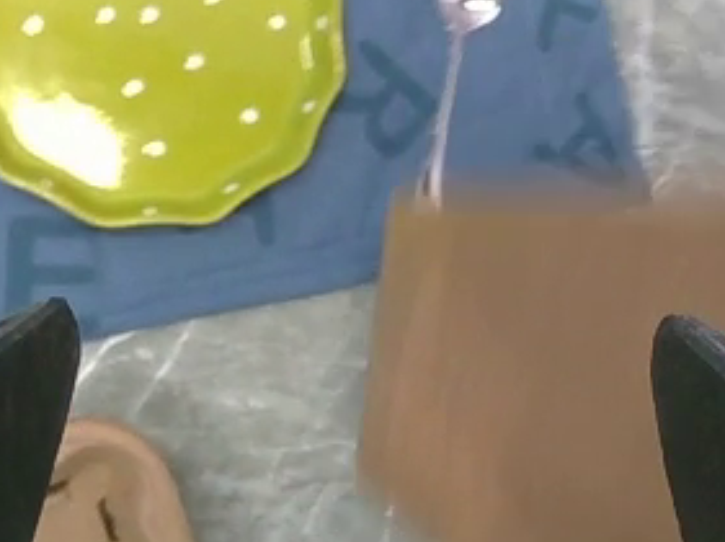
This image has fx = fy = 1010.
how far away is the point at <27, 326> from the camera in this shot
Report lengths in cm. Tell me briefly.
13.5 centimetres.
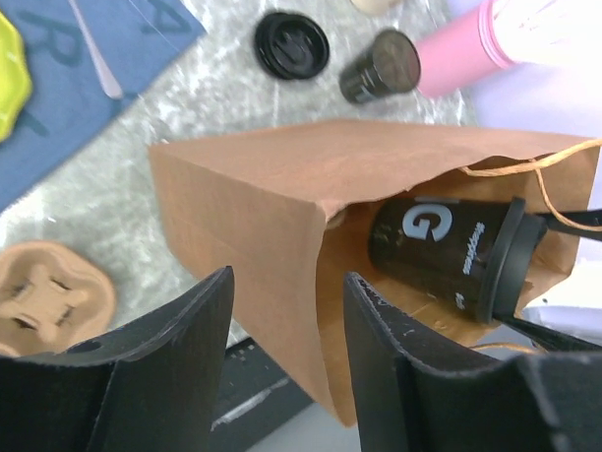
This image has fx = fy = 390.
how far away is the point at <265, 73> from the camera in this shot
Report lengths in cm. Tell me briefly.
51.5 centimetres.
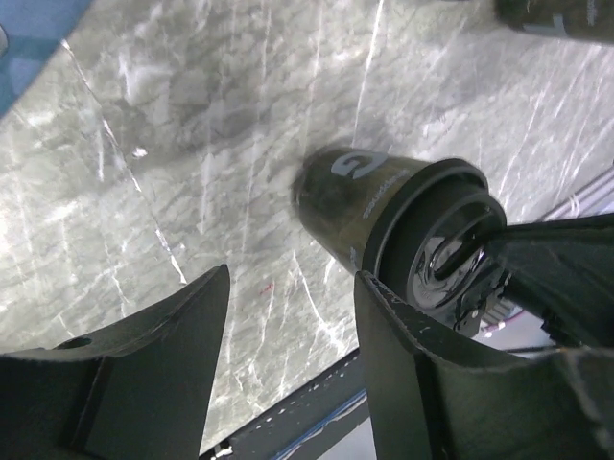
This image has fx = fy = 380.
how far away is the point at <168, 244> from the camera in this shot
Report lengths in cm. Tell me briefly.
22.2 centimetres.
